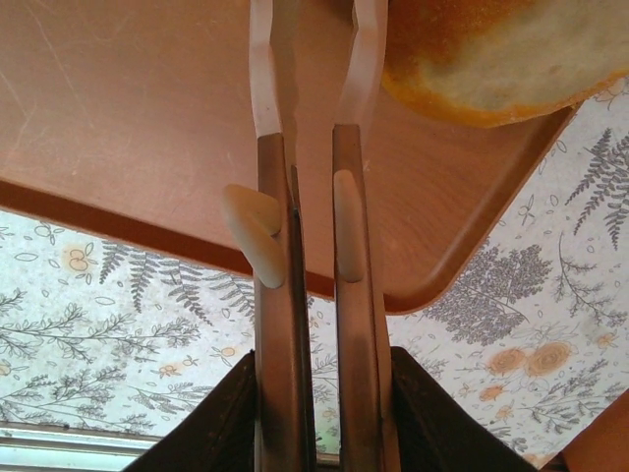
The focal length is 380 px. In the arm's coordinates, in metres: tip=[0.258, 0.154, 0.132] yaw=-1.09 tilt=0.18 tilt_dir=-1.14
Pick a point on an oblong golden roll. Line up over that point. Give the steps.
Oblong golden roll: at (475, 63)
Spot straight below the gripper: (278, 196)
Gap right in the image: about 0.066 m
Gap up in the image: about 0.066 m
Image right, in the arm's axes = (cos(yaw), sin(yaw)) = (cos(-1.09), sin(-1.09)) = (0.462, -0.887)
Image up, in the arm's axes = (-sin(yaw), cos(yaw)) = (0.887, 0.462)
Move = gap right * image right + gap up * image up = 0.066 * (0.462, -0.887) + 0.066 * (0.887, 0.462) = (0.089, -0.028) m
Goal = tip + move = (0.258, 0.154) + (0.089, -0.028) = (0.347, 0.126) m
Distance to move = sqrt(0.089^2 + (-0.028)^2) = 0.093 m
Lined up to begin with (within 0.02 m)? 0.093 >= 0.02, so no
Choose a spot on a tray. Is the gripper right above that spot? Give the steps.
Tray: at (128, 132)
Spot straight below the gripper: (278, 196)
Gap right in the image: about -0.067 m
Gap up in the image: about 0.038 m
Image right, in the arm's axes = (cos(yaw), sin(yaw)) = (cos(-1.09), sin(-1.09)) = (0.462, -0.887)
Image up, in the arm's axes = (-sin(yaw), cos(yaw)) = (0.887, 0.462)
Move = gap right * image right + gap up * image up = -0.067 * (0.462, -0.887) + 0.038 * (0.887, 0.462) = (0.003, 0.077) m
Goal = tip + move = (0.258, 0.154) + (0.003, 0.077) = (0.261, 0.231) m
Distance to move = sqrt(0.003^2 + 0.077^2) = 0.077 m
Lined up (within 0.02 m)? 0.077 >= 0.02, so no
